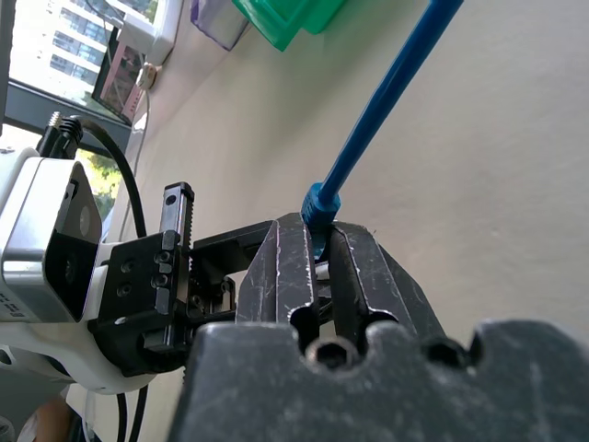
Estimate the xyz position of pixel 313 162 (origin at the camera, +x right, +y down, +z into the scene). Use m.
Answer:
(0.014, -0.035, 0.217)

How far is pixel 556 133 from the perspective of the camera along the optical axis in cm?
11.2

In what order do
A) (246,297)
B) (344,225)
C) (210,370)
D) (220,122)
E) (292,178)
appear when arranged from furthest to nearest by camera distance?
1. (220,122)
2. (292,178)
3. (344,225)
4. (246,297)
5. (210,370)

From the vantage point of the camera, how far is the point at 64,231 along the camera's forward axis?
0.112m

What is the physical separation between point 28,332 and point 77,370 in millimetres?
23

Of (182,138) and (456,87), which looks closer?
(456,87)

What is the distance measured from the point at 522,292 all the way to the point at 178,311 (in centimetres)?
11.8

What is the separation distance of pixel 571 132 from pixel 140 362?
0.168 m

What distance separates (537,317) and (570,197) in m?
0.036

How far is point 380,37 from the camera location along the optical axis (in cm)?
19.5

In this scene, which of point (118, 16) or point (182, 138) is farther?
point (118, 16)

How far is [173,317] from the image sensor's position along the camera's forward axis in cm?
13.4

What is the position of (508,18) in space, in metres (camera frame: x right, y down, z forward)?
(0.081, -0.075, 0.133)

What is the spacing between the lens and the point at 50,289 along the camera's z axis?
103 millimetres

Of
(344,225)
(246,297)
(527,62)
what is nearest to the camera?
(246,297)

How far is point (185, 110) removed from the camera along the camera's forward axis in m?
0.471

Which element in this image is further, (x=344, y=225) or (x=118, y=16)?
(x=118, y=16)

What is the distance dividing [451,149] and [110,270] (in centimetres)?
14.1

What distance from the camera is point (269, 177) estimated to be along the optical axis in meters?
0.255

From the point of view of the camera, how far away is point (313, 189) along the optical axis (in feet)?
0.336

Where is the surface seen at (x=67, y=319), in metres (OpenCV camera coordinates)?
(-0.075, 0.033, 0.121)

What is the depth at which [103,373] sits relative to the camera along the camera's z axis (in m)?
0.138

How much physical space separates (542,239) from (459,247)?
0.087 feet
